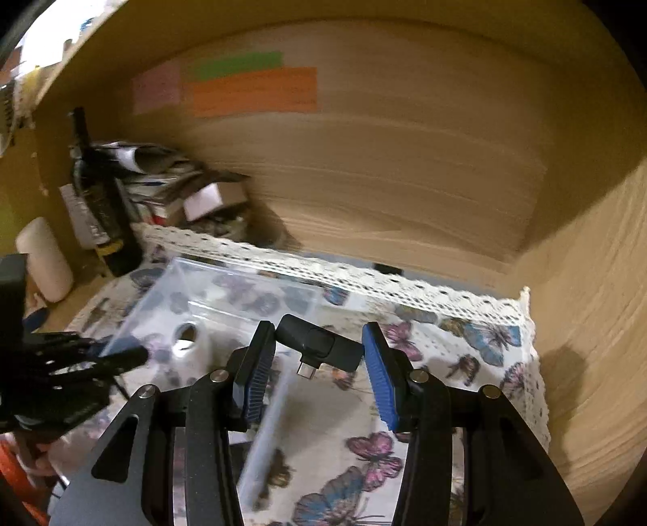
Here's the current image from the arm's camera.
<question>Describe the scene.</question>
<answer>A wide-angle view looks down on a table covered with a lace-edged, patterned cloth, with a clear plastic container on it. A dark bottle and a pile of papers stand toward the back left, near a wooden surface with coloured paper strips on it. Black gripper fingers are in the foreground, and part of another black device is at the left.</answer>
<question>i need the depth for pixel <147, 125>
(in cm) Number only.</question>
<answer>34.0</answer>
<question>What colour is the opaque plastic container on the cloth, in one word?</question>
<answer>Transparent</answer>
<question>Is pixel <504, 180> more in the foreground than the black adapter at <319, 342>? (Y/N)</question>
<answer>N.</answer>
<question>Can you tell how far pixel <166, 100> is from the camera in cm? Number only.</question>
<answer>30.0</answer>
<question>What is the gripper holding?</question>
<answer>It is holding a small black adapter with a metal plug between its fingers.</answer>
